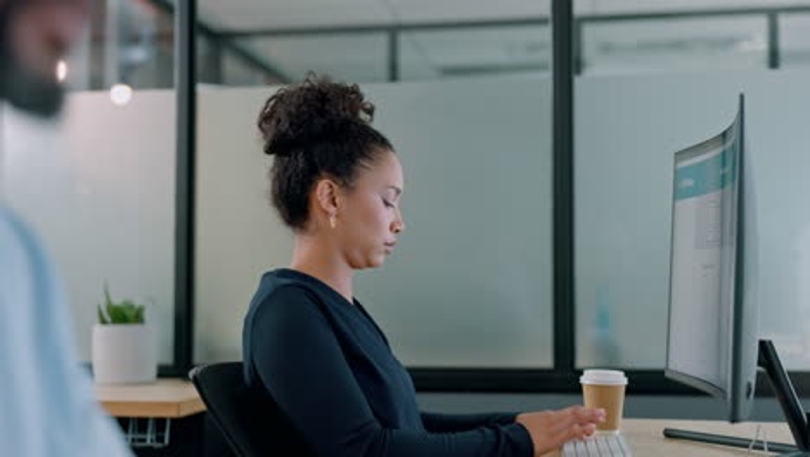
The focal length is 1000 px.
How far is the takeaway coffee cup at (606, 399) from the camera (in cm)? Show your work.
Opposite edges: (603, 369), (603, 431)
Physical size: about 10.0 cm
Apparent size = 431 - 369 = 62 px
Distance from the camera = focal length * physical size / apparent size = 1000 * 10.0 / 62 = 161.3 cm
